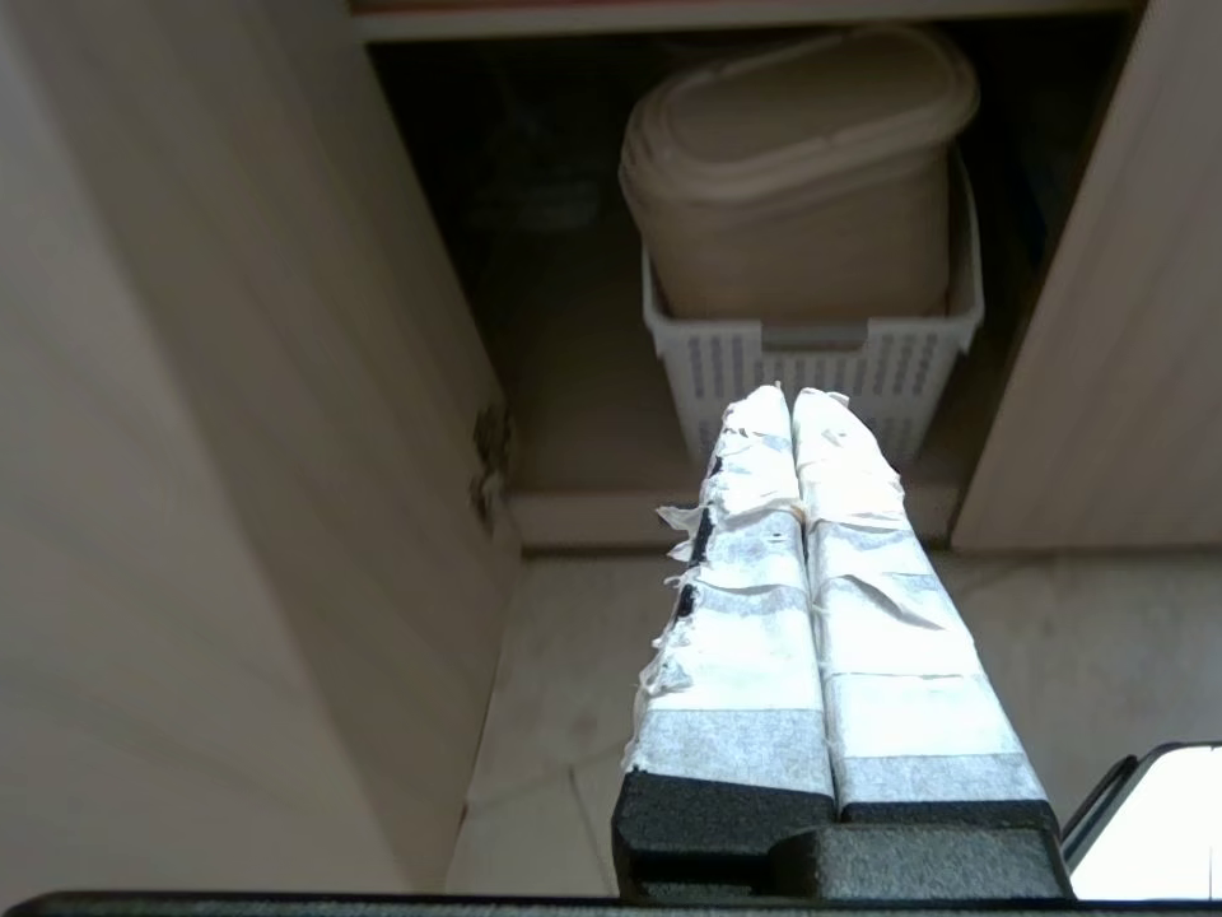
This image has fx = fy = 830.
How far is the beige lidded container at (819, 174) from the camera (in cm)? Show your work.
True size ~ 22.7 cm
Endpoints: (621, 174), (946, 174)
Apparent size = 946 - 621 = 325 px
Distance = focal length * true size / apparent size = 830 * 22.7 / 325 = 58.0 cm
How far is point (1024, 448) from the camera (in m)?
0.627
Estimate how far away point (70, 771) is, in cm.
29.5
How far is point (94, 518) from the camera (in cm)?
29.9
